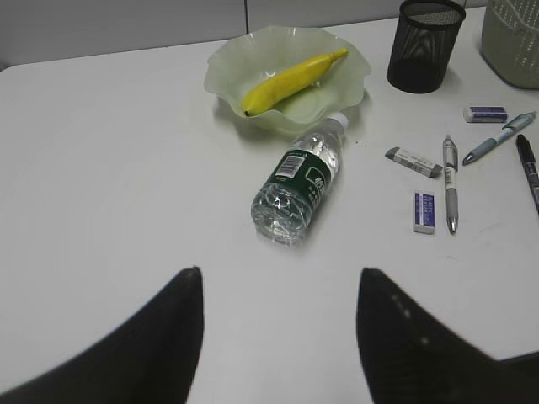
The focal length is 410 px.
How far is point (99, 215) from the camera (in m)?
0.446
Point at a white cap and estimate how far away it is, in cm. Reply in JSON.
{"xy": [339, 117], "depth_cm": 48.3}
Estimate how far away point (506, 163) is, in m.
0.482
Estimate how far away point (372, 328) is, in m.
0.103
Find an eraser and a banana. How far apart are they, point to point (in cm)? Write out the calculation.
Eraser: pixel (424, 201), depth ≈ 43.5 cm
Banana: pixel (300, 76), depth ≈ 54.9 cm
Gap across the image ≈ 20.2 cm
Depth gap = 54.9 - 43.5 = 11.4 cm
Straight-line distance = √(gap across the image² + depth gap²) = √(20.2² + 11.4²) = 23.2 cm
